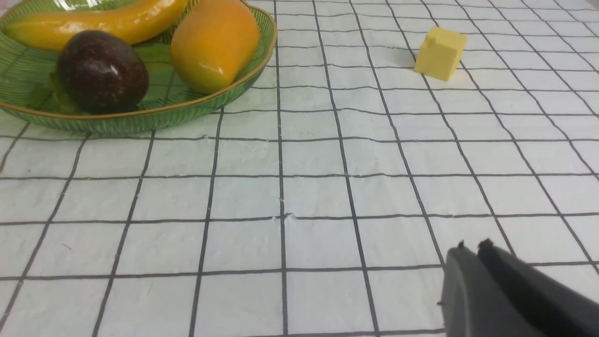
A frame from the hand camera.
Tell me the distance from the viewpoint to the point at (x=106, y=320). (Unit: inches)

I'd say 8.6 in.

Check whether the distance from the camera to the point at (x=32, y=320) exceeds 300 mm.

nope

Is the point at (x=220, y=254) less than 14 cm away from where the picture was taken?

nope

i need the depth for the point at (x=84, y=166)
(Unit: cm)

Its depth is about 29.8 cm.

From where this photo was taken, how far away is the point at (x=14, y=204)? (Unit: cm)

Depth: 27.1 cm.

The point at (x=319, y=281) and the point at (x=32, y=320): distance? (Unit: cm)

Around 15.0 cm, point to point.

